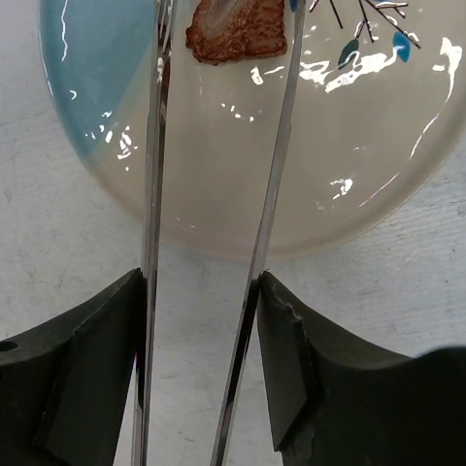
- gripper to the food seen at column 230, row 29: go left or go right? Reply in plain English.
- The food seen at column 230, row 29 lies to the gripper's right.
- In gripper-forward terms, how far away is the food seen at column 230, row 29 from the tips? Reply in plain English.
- Ignoring sideways offset, the food seen at column 230, row 29 is ahead of the fingertips along the approach axis by 0.103 meters.
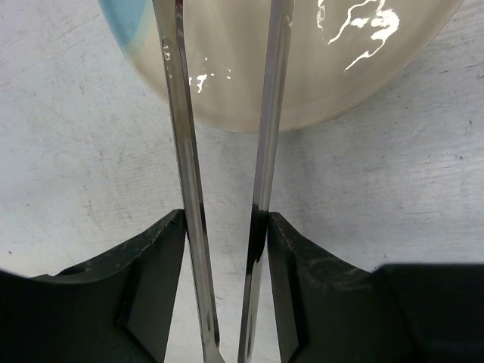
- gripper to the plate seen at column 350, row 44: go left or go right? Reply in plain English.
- The plate seen at column 350, row 44 lies to the gripper's right.
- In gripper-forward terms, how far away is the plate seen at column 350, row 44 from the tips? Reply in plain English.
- Ignoring sideways offset, the plate seen at column 350, row 44 is ahead of the fingertips along the approach axis by 0.065 meters.
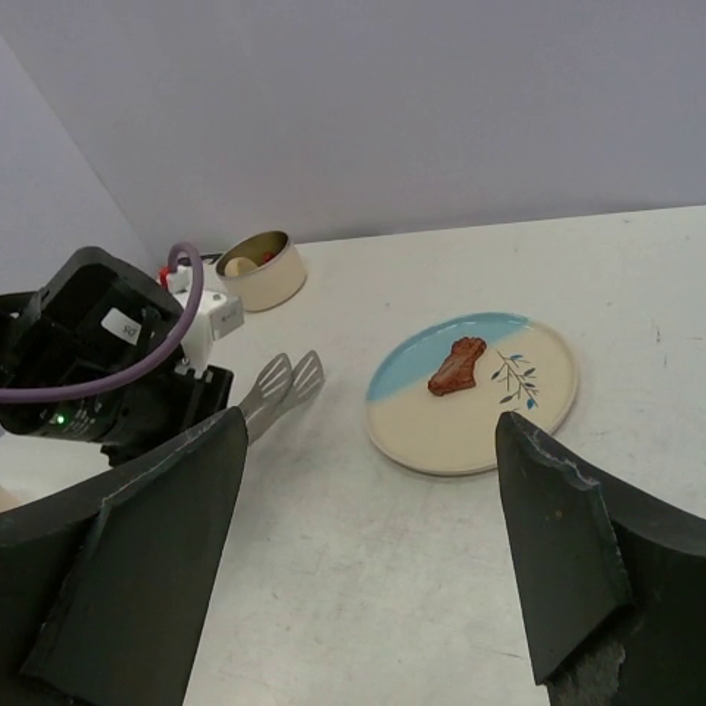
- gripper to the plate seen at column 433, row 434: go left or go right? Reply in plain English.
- The plate seen at column 433, row 434 lies to the gripper's right.
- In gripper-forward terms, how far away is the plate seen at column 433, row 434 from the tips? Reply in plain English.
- Ignoring sideways offset, the plate seen at column 433, row 434 is ahead of the fingertips along the approach axis by 0.201 meters.
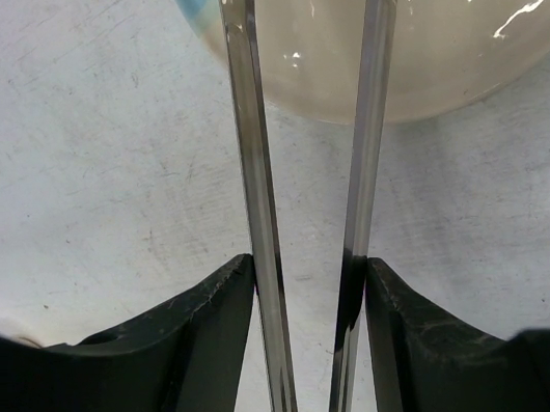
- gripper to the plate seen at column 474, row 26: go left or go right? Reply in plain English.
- The plate seen at column 474, row 26 lies to the gripper's right.
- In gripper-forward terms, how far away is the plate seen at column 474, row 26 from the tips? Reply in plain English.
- Ignoring sideways offset, the plate seen at column 474, row 26 is ahead of the fingertips along the approach axis by 0.073 meters.
